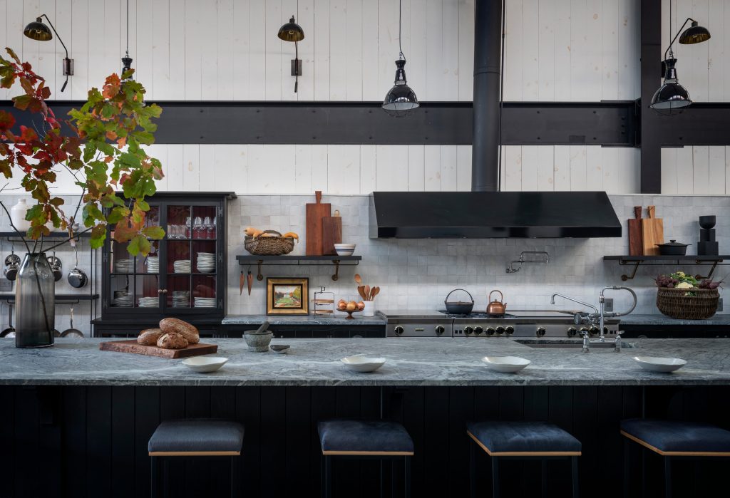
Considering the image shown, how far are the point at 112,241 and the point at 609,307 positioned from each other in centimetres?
450

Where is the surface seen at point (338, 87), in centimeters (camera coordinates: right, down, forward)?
(-29, -176, 606)

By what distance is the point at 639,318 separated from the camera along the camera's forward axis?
5.44 m

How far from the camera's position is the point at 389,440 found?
7.58 ft

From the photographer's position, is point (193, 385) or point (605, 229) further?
point (605, 229)

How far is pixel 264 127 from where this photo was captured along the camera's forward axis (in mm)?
6020

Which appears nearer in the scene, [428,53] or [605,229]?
[605,229]

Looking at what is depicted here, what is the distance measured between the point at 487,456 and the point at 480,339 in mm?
971

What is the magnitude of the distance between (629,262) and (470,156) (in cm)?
204

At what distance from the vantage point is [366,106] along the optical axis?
6.07 m

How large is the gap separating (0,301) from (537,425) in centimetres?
549

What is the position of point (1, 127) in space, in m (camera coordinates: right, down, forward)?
(-0.75, -0.25, 1.15)

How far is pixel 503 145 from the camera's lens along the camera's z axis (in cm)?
614

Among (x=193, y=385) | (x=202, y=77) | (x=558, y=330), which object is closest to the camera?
(x=193, y=385)

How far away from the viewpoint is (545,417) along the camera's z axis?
2.87m

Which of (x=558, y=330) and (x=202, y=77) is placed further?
(x=202, y=77)

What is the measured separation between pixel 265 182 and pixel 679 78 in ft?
15.5

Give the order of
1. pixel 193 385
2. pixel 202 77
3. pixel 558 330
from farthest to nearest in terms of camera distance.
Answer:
pixel 202 77, pixel 558 330, pixel 193 385

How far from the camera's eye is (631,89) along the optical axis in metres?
6.18

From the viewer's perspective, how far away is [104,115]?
122 centimetres

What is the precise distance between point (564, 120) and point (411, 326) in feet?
9.76

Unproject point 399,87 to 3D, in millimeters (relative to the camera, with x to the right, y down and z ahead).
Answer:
(268, -1254, 4320)

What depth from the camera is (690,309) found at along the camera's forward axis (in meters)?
5.30
